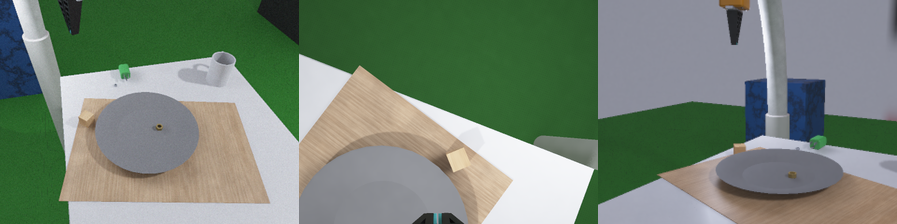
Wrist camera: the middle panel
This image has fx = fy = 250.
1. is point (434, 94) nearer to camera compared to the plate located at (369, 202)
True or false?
False
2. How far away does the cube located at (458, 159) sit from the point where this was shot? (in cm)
35.3 cm
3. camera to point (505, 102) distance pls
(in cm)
116.4 cm
